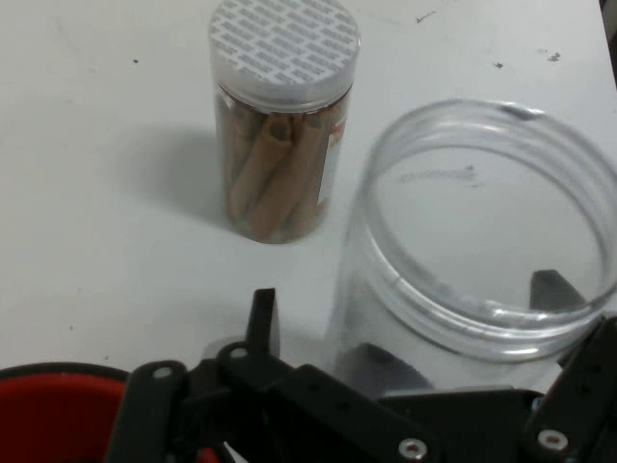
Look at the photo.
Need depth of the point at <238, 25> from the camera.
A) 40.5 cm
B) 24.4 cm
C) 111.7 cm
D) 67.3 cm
B)
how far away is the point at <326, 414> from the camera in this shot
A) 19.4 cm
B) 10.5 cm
B)
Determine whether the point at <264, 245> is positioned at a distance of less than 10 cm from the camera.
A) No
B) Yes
A)
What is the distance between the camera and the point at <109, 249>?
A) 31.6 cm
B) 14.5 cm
A)
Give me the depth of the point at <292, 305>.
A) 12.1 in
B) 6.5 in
A)
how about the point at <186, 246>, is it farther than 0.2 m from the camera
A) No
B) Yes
B)
